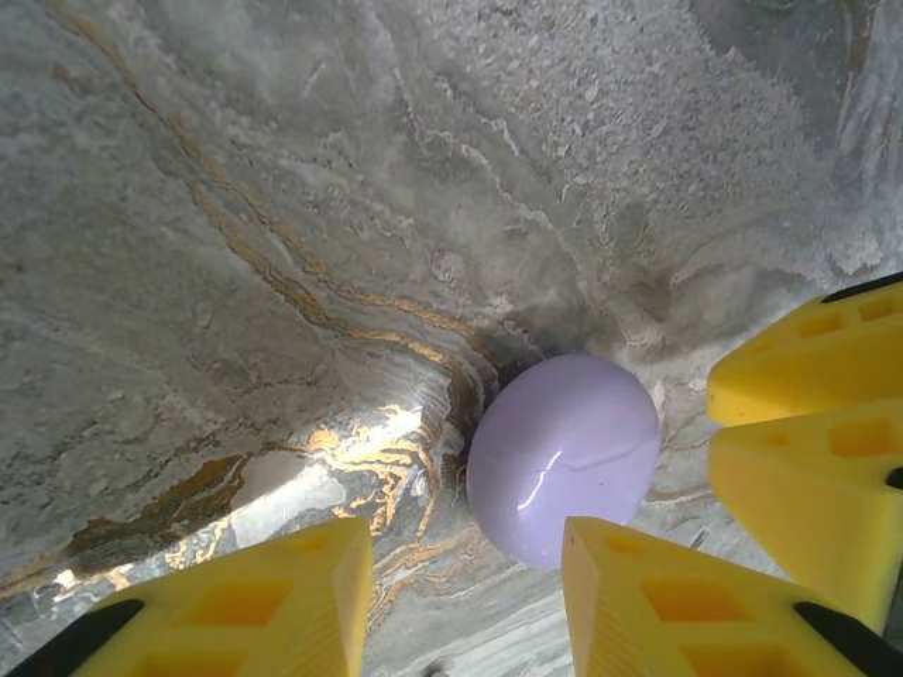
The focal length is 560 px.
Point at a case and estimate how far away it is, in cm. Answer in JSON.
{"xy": [565, 454], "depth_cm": 11.4}
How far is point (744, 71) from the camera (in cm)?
14.2
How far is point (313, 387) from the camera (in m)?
0.104
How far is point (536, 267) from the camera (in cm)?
12.4
